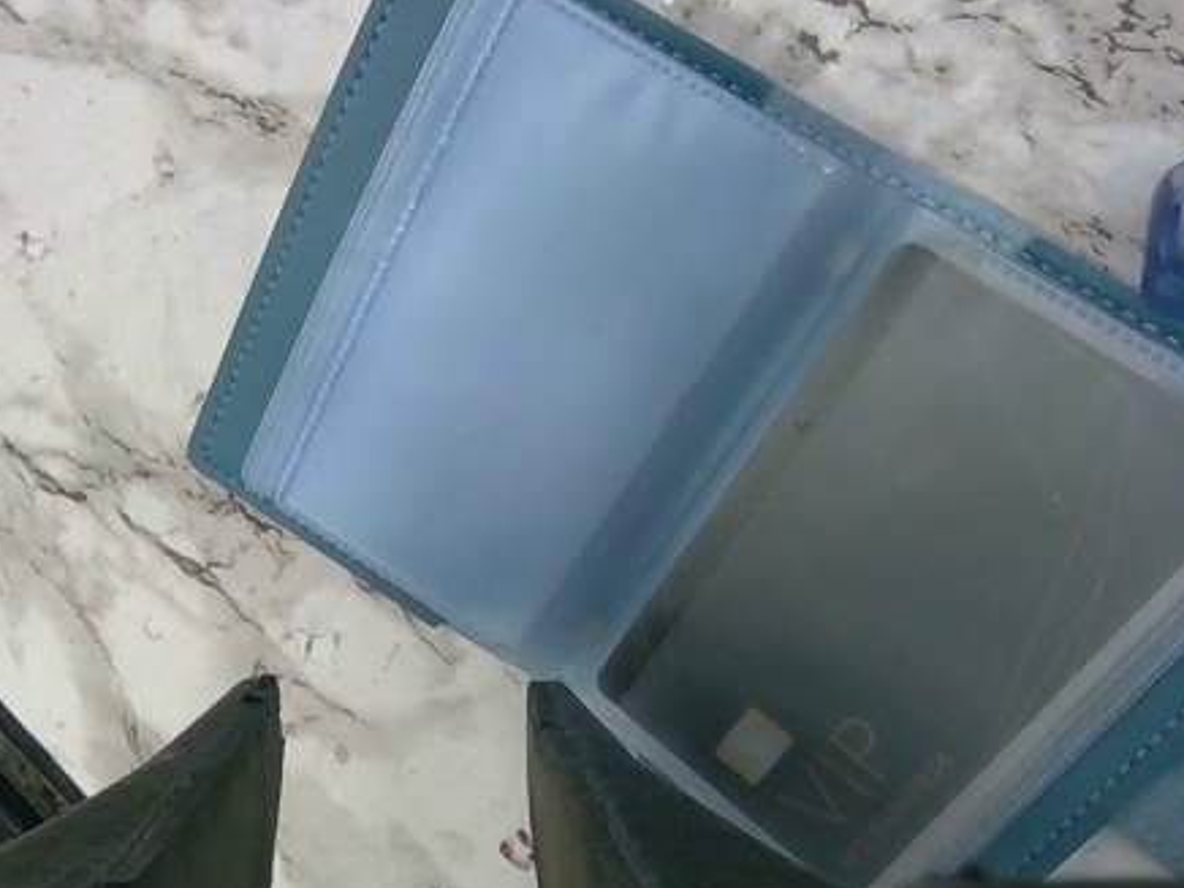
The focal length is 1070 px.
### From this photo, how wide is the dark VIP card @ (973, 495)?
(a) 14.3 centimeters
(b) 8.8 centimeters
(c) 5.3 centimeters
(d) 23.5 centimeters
c

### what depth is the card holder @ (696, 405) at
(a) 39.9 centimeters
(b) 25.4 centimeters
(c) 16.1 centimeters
c

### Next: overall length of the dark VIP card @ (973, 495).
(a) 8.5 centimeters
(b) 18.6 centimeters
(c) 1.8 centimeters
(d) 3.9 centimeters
a

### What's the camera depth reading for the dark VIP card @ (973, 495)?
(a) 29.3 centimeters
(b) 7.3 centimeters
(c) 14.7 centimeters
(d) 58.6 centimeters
c

